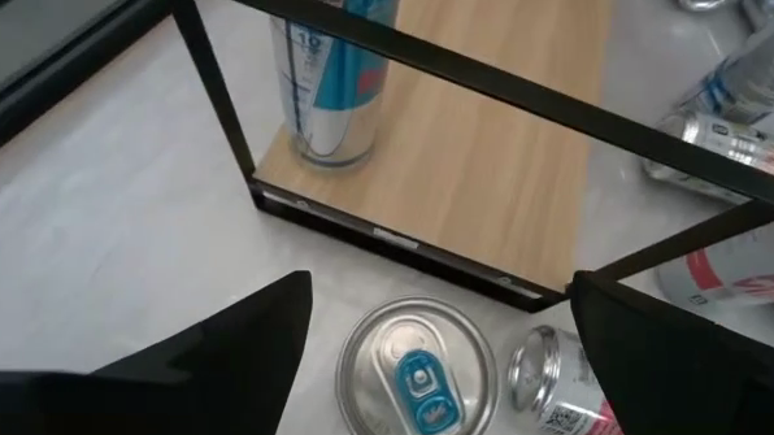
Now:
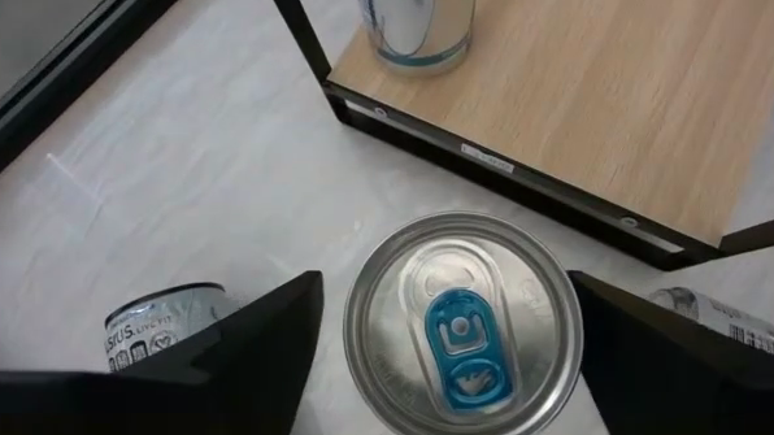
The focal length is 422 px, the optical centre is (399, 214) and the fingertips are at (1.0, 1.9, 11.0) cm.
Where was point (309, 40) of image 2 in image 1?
[239, 141]
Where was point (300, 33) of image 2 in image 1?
[231, 133]
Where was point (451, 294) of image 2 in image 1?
[413, 353]
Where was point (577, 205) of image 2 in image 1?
[467, 270]
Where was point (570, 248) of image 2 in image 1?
[468, 304]
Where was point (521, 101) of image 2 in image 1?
[417, 194]
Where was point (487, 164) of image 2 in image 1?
[395, 242]
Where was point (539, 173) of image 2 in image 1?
[439, 248]
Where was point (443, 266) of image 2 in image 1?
[405, 335]
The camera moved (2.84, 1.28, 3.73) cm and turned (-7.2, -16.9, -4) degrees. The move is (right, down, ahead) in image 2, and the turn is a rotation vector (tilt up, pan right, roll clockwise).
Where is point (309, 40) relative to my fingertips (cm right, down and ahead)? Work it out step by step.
Match in image 1: (239, 141)
Lens distortion: small
Without the rotation = (239, 141) rotated by (7.2, 16.9, 4) degrees = (375, 84)
Shift in x = 375 - 309 = 66 px
Pixels from centre = 375 - 399 = -24 px
Depth = (focal length * move right - pixels from centre * move ahead) / shift = (422 * 2.84 - (-24) * 3.73) / 66 = (1198.48 - (-89.52)) / 66 = 1288 / 66 = 19.5 cm
Right of the camera = (x - centre x) * depth / focal length = (309 - 399) * 19.5 / 422 = -4.2 cm
Down from the camera = (y - centre y) * depth / focal length = (40 - 214) * 19.5 / 422 = -8.0 cm
Offset = (right, down, depth) - fingertips = (-4.2, -8.0, 19.5) - (1.0, 1.9, 11.0) = (-5.2, -9.9, 8.5) cm
Between the fingers? no
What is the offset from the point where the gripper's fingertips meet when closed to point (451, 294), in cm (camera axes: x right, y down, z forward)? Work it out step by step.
Match in image 1: (413, 353)
Lens distortion: small
Without the rotation = (413, 353) rotated by (7.2, 16.9, 4) degrees = (532, 307)
Shift in x = 532 - 451 = 81 px
Pixels from centre = 532 - 399 = 133 px
Depth = (focal length * move right - pixels from centre * move ahead) / shift = (422 * 2.84 - 133 * 3.73) / 81 = (1198.48 - 496.09) / 81 = 702.39 / 81 = 8.7 cm
Right of the camera = (x - centre x) * depth / focal length = (451 - 399) * 8.7 / 422 = 1.1 cm
Down from the camera = (y - centre y) * depth / focal length = (294 - 214) * 8.7 / 422 = 1.6 cm
Offset = (right, down, depth) - fingertips = (1.1, 1.6, 8.7) - (1.0, 1.9, 11.0) = (0.1, -0.3, -2.3) cm
Between the fingers? maybe
